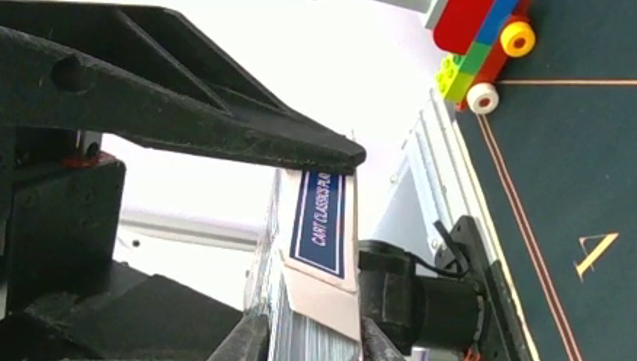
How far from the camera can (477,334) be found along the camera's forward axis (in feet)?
1.736

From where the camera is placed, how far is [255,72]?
0.715 m

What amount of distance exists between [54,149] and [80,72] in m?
0.057

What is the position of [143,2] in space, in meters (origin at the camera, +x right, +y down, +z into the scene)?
(-0.175, -0.176, 0.649)

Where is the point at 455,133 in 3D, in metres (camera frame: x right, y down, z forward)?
(0.144, -0.049, 0.674)

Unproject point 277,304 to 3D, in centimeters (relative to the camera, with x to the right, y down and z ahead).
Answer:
(-0.8, 2.3, 11.4)

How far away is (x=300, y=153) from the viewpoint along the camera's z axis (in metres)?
0.167

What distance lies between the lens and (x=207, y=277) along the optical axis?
0.764 meters

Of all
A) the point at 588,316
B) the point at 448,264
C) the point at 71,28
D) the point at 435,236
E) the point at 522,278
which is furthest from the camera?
the point at 435,236

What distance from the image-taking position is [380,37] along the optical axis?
694 mm

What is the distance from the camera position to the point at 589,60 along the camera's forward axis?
0.482m

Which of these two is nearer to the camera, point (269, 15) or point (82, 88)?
point (82, 88)

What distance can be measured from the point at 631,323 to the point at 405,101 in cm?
42.3

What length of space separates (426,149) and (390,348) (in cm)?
63.8

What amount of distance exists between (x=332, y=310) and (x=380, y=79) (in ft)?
2.095

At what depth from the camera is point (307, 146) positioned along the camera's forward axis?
16.8 centimetres

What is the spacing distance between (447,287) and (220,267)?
1.118ft

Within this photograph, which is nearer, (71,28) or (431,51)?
(71,28)

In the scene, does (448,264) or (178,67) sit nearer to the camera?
(178,67)

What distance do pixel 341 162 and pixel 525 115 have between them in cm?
41.8

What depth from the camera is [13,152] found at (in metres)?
0.169

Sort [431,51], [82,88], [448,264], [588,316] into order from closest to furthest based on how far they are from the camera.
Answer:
1. [82,88]
2. [588,316]
3. [448,264]
4. [431,51]

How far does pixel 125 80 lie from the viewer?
0.484 feet
